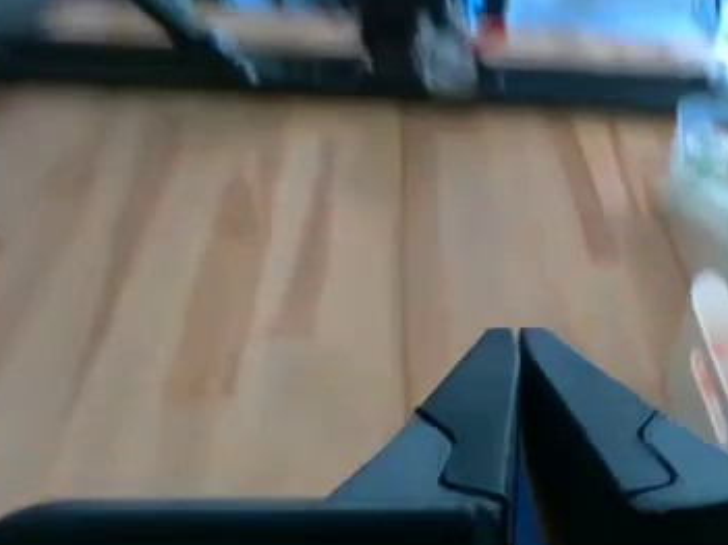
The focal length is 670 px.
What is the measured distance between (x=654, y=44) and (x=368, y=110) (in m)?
0.353

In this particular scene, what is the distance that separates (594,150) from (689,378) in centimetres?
28.9

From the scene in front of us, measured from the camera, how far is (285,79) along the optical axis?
0.632 metres

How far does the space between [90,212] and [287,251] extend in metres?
0.151

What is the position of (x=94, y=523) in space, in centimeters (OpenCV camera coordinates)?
(-1.4, 1.3, 3.8)

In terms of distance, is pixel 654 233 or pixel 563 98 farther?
pixel 563 98

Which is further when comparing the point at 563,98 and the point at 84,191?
the point at 563,98

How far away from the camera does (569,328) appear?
0.444 metres

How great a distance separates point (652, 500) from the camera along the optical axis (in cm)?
5.5

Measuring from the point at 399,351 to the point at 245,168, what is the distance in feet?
0.735

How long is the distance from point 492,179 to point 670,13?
2686mm

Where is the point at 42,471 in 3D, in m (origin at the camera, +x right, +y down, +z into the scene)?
(-0.164, 0.103, 0.381)

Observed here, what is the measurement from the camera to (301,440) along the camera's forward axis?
39.0 centimetres

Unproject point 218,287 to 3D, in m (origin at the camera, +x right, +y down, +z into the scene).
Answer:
(-0.095, 0.009, 0.475)

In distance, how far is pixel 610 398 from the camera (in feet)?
0.248

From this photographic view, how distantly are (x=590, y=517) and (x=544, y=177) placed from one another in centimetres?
52.3

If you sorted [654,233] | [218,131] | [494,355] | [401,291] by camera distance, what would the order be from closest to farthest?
[494,355] → [401,291] → [654,233] → [218,131]

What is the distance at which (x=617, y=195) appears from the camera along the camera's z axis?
1.788 feet

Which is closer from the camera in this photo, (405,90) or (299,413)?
(299,413)

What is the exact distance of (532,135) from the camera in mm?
608

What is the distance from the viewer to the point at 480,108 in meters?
0.639

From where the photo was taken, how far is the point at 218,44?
61.5 cm

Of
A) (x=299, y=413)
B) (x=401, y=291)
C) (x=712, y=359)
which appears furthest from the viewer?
(x=401, y=291)
